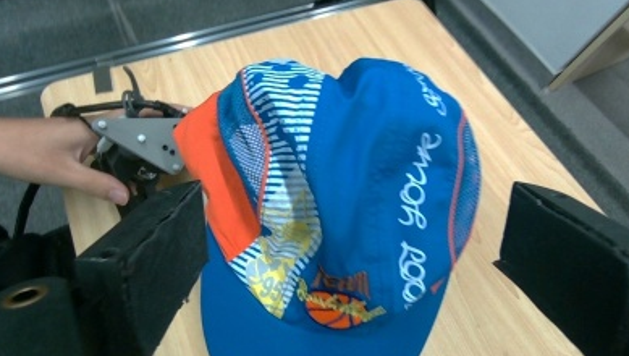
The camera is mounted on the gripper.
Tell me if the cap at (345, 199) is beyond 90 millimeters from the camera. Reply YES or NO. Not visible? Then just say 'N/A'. YES
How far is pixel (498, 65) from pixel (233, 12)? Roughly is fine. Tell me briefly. Around 1114 millimeters.
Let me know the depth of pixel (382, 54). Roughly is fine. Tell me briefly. About 542 millimeters from the camera.
